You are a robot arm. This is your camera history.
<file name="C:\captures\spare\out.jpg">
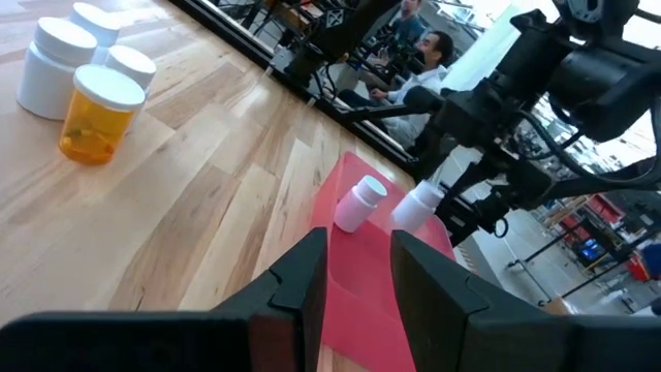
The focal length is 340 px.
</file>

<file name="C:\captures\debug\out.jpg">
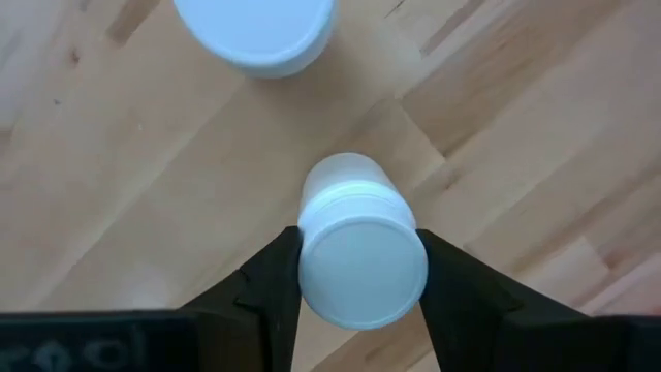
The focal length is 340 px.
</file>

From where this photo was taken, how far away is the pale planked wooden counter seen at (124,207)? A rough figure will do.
16 cm
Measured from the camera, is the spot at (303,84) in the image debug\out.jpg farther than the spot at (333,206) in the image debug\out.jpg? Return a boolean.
true
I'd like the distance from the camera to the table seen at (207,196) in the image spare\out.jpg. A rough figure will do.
33 cm
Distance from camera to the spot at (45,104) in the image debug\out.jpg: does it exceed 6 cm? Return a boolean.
true
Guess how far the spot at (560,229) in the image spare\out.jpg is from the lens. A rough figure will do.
360 cm
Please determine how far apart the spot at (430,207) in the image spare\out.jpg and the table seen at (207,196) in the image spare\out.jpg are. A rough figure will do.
26 cm
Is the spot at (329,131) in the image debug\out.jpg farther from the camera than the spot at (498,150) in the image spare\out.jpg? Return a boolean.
false
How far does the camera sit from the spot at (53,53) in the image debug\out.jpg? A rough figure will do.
13 cm
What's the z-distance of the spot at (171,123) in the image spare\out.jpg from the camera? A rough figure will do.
38 cm
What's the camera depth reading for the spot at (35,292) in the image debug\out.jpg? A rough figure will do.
17 cm
